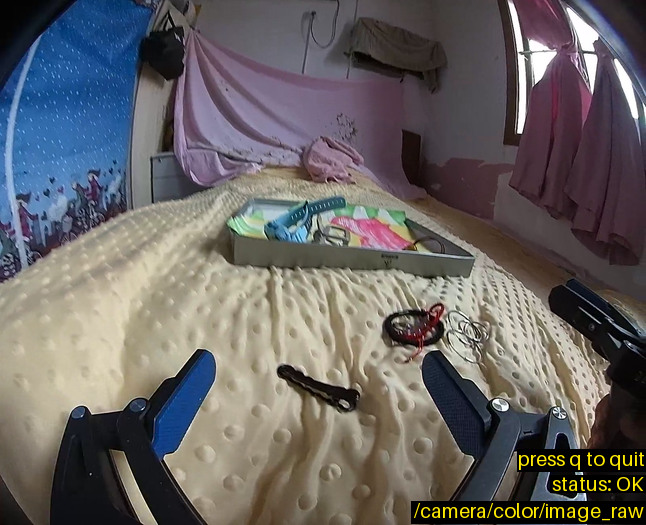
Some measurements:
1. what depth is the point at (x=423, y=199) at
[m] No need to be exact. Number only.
1.49
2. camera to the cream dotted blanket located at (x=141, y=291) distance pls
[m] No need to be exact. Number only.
0.17
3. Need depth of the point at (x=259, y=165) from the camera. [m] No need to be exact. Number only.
1.25
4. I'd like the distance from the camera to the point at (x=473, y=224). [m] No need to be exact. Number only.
1.02
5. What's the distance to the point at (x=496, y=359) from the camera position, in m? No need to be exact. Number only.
0.18
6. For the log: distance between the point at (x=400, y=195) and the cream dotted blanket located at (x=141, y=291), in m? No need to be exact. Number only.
1.61
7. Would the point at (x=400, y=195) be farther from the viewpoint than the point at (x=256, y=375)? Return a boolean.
True
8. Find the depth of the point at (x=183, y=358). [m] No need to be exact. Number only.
0.13
